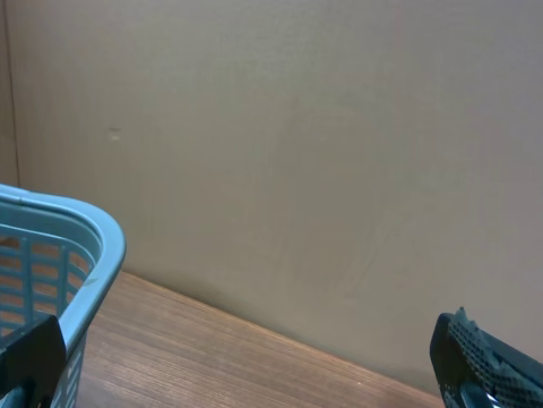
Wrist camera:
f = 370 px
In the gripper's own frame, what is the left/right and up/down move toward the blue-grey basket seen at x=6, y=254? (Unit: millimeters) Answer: 222 mm left, 115 mm down
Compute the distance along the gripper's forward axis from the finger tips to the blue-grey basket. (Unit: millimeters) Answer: 207 mm
